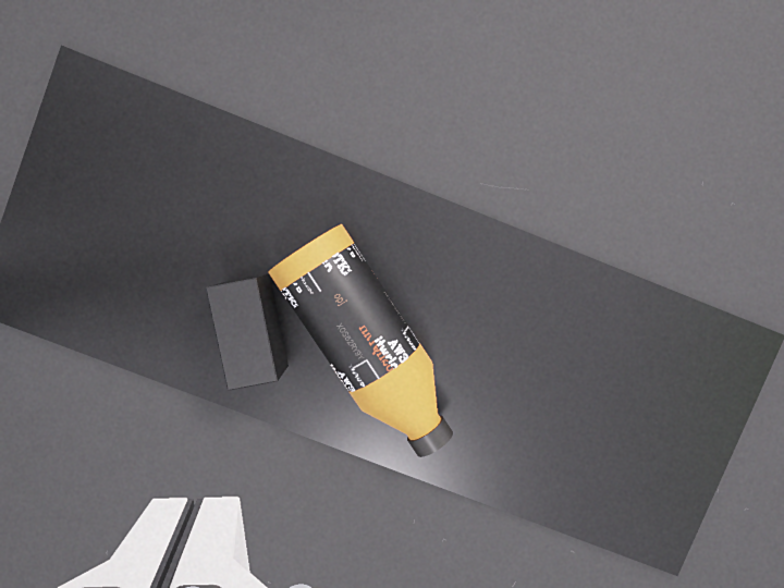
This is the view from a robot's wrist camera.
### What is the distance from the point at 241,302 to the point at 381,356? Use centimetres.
9.7

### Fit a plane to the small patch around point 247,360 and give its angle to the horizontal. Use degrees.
0

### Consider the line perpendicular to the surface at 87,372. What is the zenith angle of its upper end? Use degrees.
0

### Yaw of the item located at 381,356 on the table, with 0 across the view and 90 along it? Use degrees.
57

